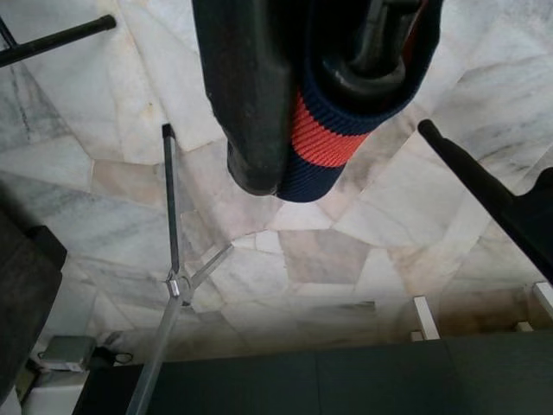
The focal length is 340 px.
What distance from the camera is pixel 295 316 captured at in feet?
4.15

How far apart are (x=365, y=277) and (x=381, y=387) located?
13.07 inches

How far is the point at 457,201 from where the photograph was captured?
0.92 m

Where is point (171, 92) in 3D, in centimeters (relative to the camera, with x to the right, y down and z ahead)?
(-22.8, -25.4, 74.7)

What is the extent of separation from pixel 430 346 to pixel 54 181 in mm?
1098

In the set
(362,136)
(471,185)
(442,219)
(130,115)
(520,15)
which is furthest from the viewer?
(442,219)

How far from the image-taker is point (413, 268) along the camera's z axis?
1.09 m

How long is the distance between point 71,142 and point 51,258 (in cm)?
36.6

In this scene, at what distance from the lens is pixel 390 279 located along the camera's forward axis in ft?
3.70

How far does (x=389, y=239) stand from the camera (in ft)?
3.31

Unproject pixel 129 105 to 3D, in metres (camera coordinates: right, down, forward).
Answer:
(-0.329, -0.233, 0.769)

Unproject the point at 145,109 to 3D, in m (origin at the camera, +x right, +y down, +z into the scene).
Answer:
(-0.294, -0.227, 0.773)

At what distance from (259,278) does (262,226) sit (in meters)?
0.23

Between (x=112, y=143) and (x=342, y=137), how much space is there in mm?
879

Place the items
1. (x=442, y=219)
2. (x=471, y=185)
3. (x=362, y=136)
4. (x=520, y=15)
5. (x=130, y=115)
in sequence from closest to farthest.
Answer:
1. (x=362, y=136)
2. (x=471, y=185)
3. (x=520, y=15)
4. (x=130, y=115)
5. (x=442, y=219)

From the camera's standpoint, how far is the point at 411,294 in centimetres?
117.5

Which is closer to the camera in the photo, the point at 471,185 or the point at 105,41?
the point at 471,185

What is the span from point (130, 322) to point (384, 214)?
1.01 metres

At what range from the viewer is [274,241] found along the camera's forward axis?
3.353 ft

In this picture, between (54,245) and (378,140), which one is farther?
(54,245)

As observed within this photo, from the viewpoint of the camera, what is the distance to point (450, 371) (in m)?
0.89

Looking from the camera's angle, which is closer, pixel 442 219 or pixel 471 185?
pixel 471 185

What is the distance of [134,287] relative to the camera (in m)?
1.18
